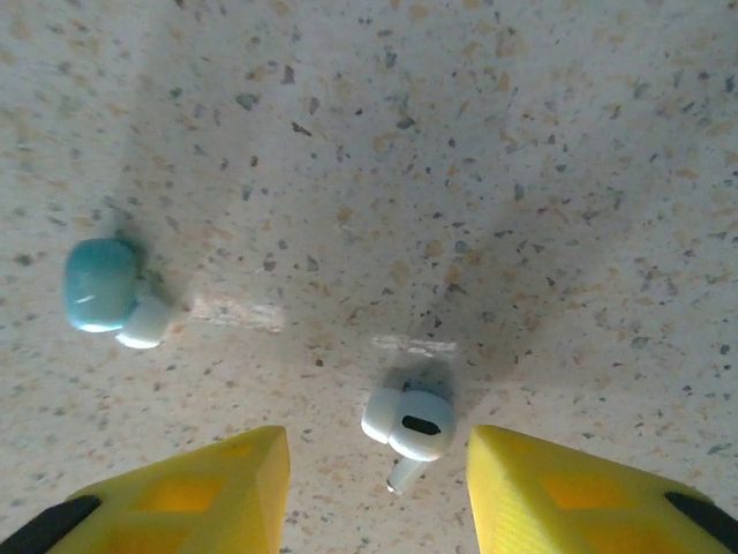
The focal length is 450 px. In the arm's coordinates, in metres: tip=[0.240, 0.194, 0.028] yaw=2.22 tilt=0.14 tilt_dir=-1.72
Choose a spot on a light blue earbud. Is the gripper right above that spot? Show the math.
Light blue earbud: pixel (105, 283)
Going straight down, the gripper lands at: (381, 416)
Error right in the picture ≈ -0.059 m
Error up in the picture ≈ 0.031 m
Picture right, in the arm's axes = (cos(yaw), sin(yaw)) = (cos(2.22), sin(2.22)) = (-0.605, 0.797)
Picture up, in the arm's axes = (-sin(yaw), cos(yaw)) = (-0.797, -0.605)
Move = error right × picture right + error up × picture up = -0.059 × (-0.605, 0.797) + 0.031 × (-0.797, -0.605) = (0.011, -0.066) m
Goal = tip + move = (0.240, 0.194) + (0.011, -0.066) = (0.251, 0.128) m
Distance to move = √(0.011² + (-0.066)²) = 0.067 m
Lined up (within 0.02 m)? 0.067 ≥ 0.02, so no
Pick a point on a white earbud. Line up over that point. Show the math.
White earbud: pixel (409, 424)
Going straight down, the gripper lands at: (381, 416)
Error right in the picture ≈ 0.007 m
Error up in the picture ≈ 0.001 m
Picture right, in the arm's axes = (cos(yaw), sin(yaw)) = (cos(2.22), sin(2.22)) = (-0.605, 0.797)
Picture up, in the arm's axes = (-sin(yaw), cos(yaw)) = (-0.797, -0.605)
Move = error right × picture right + error up × picture up = 0.007 × (-0.605, 0.797) + 0.001 × (-0.797, -0.605) = (-0.005, 0.005) m
Goal = tip + move = (0.240, 0.194) + (-0.005, 0.005) = (0.235, 0.199) m
Distance to move = √((-0.005)² + 0.005²) = 0.007 m
Lined up to begin with (within 0.02 m)? 0.007 < 0.02, so yes
